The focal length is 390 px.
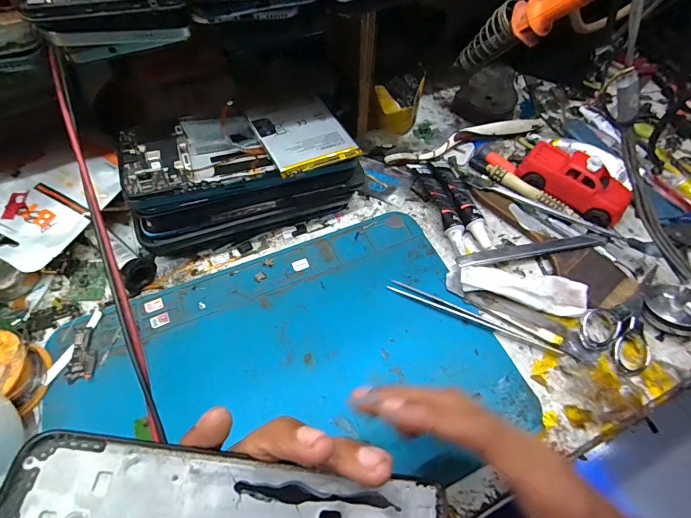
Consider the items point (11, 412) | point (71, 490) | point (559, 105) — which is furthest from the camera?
point (559, 105)

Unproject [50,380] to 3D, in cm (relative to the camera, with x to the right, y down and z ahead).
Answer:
(-19.7, 8.1, 26.5)

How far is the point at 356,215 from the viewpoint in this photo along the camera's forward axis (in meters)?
0.346

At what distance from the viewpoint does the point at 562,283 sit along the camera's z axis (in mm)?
294

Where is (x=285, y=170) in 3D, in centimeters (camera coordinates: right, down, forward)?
(-4.1, -6.1, 26.2)

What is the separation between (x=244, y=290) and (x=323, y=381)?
3.65 inches

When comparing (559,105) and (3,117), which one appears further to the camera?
(559,105)

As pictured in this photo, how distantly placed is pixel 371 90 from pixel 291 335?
0.759 ft

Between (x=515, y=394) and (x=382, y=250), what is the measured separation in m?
0.143

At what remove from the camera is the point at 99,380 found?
0.265 meters

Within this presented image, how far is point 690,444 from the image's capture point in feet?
3.421

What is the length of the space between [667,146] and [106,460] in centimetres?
53.5

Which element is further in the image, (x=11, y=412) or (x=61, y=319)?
(x=61, y=319)

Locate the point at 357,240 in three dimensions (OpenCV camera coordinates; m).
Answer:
(0.011, -0.016, 0.329)

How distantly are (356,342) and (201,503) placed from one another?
158 millimetres

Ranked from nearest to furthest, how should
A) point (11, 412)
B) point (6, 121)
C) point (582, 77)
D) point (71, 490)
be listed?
point (71, 490) → point (11, 412) → point (6, 121) → point (582, 77)

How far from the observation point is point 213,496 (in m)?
0.139

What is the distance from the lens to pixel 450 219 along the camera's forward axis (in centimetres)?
32.4

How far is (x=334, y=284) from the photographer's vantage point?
30.7cm

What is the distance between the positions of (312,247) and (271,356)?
9.5cm

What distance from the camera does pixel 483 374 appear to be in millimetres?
271

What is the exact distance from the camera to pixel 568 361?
275 mm

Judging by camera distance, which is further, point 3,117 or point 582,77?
point 582,77
